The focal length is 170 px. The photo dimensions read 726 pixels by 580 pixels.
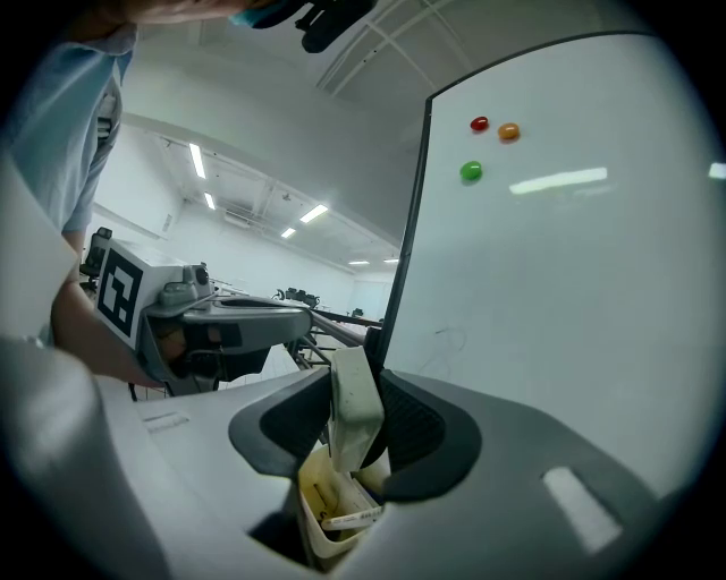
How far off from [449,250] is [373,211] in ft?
6.54

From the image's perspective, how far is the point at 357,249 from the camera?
526.2 centimetres

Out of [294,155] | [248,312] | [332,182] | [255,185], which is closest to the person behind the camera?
[248,312]

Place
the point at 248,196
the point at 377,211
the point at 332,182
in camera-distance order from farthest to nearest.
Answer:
the point at 248,196, the point at 377,211, the point at 332,182

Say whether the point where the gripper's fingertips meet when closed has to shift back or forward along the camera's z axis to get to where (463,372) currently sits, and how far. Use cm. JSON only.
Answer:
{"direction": "forward", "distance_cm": 3.2}

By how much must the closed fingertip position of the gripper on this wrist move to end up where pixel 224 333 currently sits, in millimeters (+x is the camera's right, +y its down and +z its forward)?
(-91, -20, -6)

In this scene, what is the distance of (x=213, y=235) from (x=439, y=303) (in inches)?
247.85

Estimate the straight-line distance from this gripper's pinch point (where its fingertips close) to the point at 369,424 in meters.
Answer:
0.04

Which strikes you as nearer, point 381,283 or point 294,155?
point 294,155

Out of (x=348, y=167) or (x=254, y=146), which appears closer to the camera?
(x=254, y=146)

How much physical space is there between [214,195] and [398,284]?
6.06 meters

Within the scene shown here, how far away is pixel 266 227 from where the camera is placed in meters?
4.74

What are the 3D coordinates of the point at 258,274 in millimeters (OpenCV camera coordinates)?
(-3209, -406, 4840)

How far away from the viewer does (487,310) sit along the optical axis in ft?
0.45

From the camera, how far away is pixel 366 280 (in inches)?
218.41

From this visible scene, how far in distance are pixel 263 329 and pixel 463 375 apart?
17.8cm

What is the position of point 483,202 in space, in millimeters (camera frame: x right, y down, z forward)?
(138, -97, 158)

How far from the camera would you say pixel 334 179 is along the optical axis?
5.443 ft

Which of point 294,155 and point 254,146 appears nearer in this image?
point 254,146

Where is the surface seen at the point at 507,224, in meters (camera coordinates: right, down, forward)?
(0.144, -0.062, 0.134)

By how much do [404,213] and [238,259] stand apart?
4959 millimetres

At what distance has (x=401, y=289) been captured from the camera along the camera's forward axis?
0.23 m

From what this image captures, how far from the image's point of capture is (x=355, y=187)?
179.9 centimetres

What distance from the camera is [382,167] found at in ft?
6.30

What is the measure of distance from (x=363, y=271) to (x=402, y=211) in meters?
3.51

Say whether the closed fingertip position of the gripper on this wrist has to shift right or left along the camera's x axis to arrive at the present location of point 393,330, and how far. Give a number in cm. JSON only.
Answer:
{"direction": "right", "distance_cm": 4.9}

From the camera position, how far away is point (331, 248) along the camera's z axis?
5.25 meters
